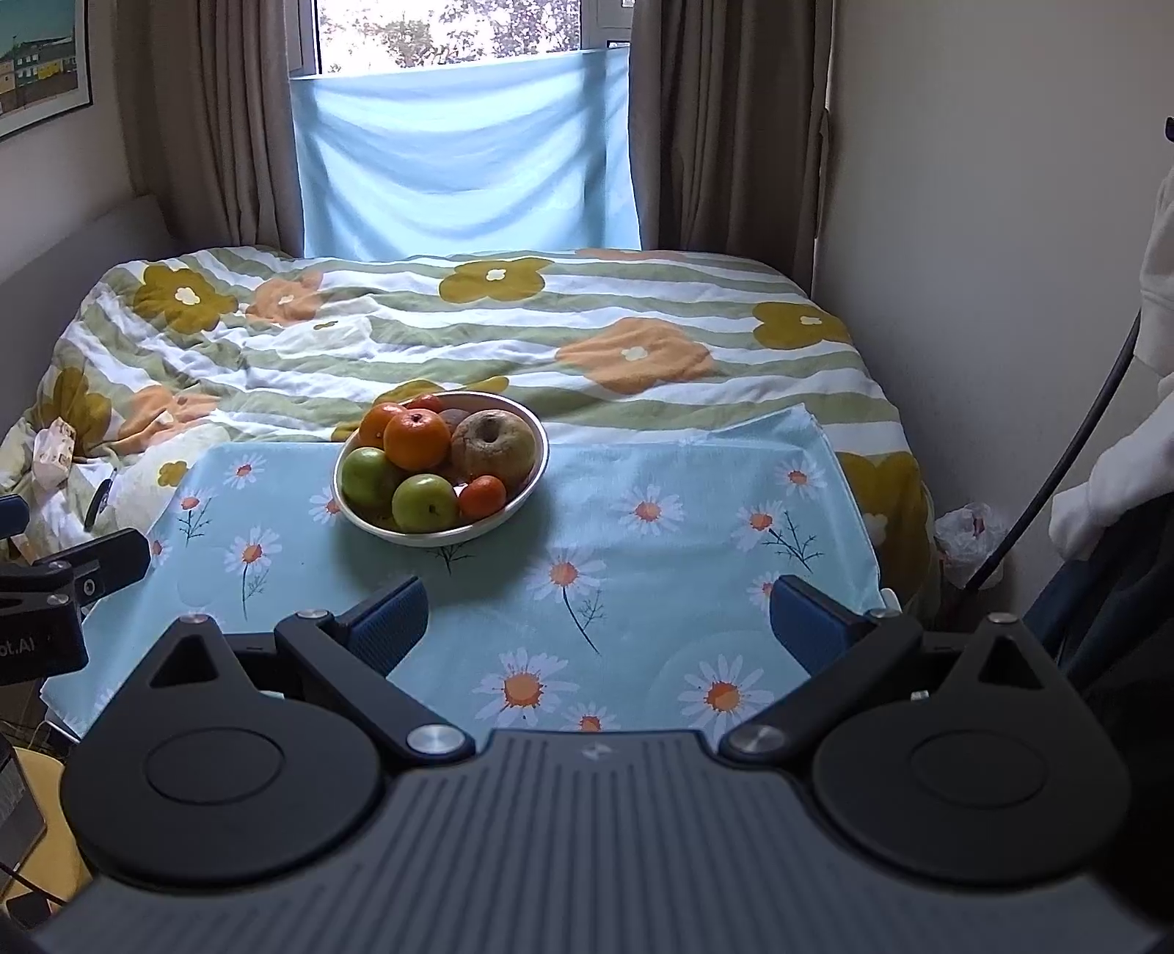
Query: Is the brownish wrinkled apple @ (494, 445) small enough across to fit a 170 millimetres opening?
A) No B) Yes
Result: B
Query: In the actual world, the small tangerine @ (483, 496) is how far from the light blue daisy cloth @ (661, 558)?
A) 231 millimetres B) 150 millimetres
Result: B
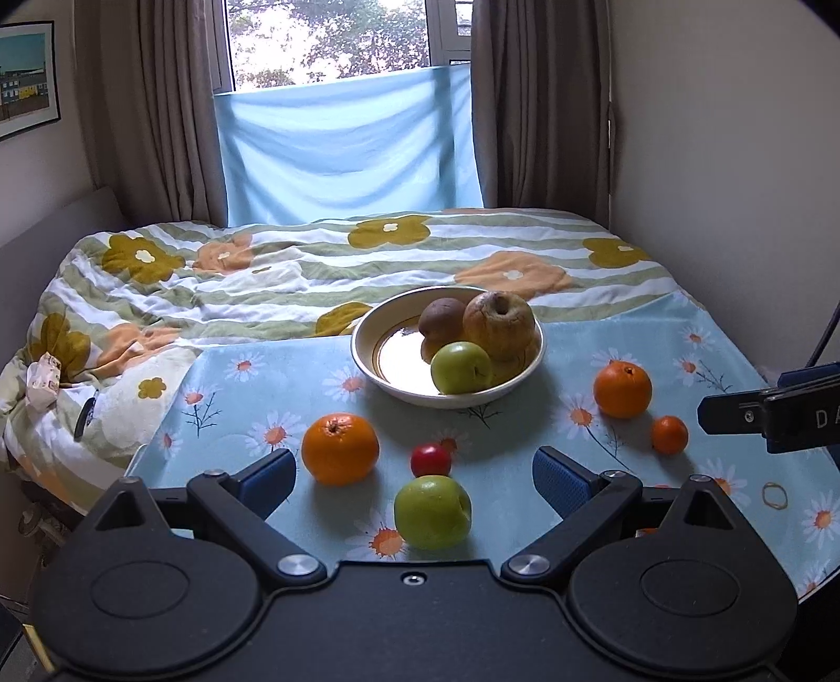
Query: In the actual world, the brown apple @ (499, 326) is how far from the small mandarin @ (670, 434)?
A) 190 millimetres B) 133 millimetres C) 272 millimetres
Result: A
